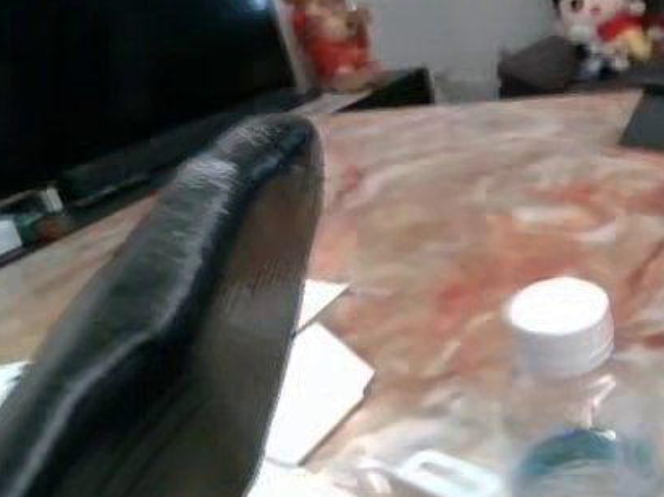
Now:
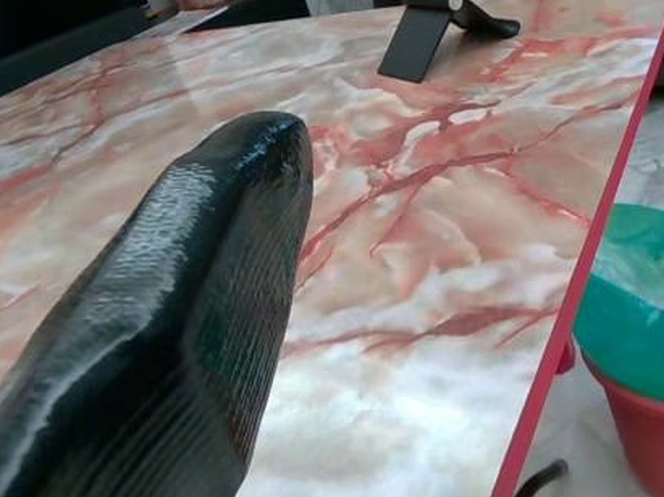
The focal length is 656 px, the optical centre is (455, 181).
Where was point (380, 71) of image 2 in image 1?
[622, 144]
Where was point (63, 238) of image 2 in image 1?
[395, 257]
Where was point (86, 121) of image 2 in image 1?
[344, 174]
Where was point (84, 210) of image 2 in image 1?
[399, 240]
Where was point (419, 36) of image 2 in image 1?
[660, 116]
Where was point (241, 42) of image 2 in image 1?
[455, 117]
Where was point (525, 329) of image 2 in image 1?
out of view
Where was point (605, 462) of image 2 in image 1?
out of view
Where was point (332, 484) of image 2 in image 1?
out of view
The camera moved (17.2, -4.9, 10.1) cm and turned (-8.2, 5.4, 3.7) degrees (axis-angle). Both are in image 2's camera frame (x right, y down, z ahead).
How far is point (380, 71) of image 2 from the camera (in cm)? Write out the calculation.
Same point in image 1: (622, 144)
Lens distortion: small
Without the rotation = (622, 144) rotated by (8.2, -5.4, -3.7) degrees = (554, 41)
Disparity in x = 554 − 380 = 174 px
Pixels from centre = 554 − 455 = 99 px
Depth = (focal length × move right − pixels from centre × move ahead) ÷ disparity = (656 × 17.2 − 99 × 10.1) ÷ 174 = (11283.2 − 999.9) ÷ 174 = 10283.3 ÷ 174 = 59.1 cm
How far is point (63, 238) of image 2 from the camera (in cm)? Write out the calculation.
Same point in image 1: (395, 257)
Lens distortion: small
Without the rotation = (395, 257) rotated by (8.2, -5.4, -3.7) degrees = (335, 169)
Disparity in x = 335 − 63 = 272 px
Pixels from centre = 335 − 455 = -120 px
Depth = (focal length × move right − pixels from centre × move ahead) ÷ disparity = (656 × 17.2 − (-120) × 10.1) ÷ 272 = (11283.2 − (-1212)) ÷ 272 = 12495.2 ÷ 272 = 45.9 cm
